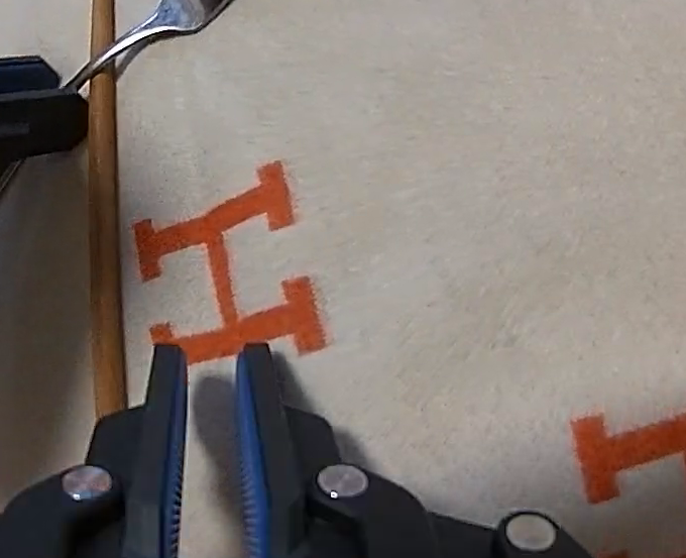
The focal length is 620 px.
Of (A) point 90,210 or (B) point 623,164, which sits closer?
(B) point 623,164

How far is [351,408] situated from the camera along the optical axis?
12.5cm

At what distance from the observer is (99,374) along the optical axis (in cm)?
14.7

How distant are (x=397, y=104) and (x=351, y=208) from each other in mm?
25

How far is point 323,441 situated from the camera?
0.332 feet

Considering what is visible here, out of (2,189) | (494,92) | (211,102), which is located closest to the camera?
(494,92)

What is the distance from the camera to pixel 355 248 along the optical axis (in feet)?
0.426

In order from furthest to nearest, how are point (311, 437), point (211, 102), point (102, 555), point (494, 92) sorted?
1. point (211, 102)
2. point (494, 92)
3. point (311, 437)
4. point (102, 555)

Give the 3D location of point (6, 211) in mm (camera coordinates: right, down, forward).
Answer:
(-105, -20, 173)

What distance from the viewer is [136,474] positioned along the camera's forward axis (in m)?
0.085

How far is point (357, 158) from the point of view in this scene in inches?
5.23

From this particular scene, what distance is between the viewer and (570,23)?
4.66 inches

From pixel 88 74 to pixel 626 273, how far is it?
0.150 metres

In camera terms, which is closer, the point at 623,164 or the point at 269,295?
the point at 623,164

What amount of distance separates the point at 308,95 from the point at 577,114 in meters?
0.062

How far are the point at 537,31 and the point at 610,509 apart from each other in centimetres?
9.6

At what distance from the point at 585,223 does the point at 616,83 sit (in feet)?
0.097

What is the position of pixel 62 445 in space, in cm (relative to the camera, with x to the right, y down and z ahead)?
(-7.4, 4.7, 15.2)

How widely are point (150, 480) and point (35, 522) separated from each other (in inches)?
0.76

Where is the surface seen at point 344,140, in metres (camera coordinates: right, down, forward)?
(0.001, -0.030, 0.134)

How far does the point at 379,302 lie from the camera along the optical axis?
0.126 metres

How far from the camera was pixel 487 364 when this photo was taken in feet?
0.383

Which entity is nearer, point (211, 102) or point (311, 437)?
point (311, 437)
